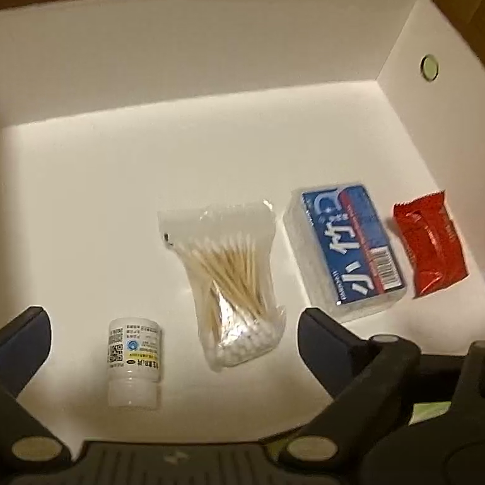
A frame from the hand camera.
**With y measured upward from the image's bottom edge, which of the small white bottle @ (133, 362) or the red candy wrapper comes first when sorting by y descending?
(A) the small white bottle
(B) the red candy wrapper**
B

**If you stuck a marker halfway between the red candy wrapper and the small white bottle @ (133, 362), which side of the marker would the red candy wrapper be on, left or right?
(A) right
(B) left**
A

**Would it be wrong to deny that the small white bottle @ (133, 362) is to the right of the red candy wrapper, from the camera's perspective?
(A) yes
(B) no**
B

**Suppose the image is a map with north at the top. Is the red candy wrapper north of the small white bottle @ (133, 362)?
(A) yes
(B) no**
A

